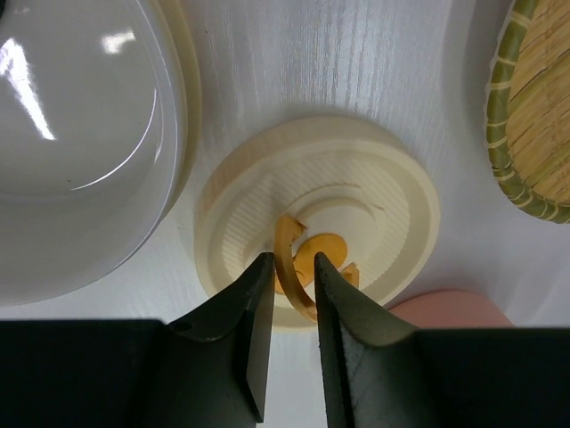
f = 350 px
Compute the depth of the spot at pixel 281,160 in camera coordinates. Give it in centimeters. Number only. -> 13.0
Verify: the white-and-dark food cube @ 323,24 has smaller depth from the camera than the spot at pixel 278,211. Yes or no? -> Not in the image
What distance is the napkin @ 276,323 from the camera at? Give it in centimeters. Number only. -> Can't see any napkin
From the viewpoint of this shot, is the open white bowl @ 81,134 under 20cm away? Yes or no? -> Yes
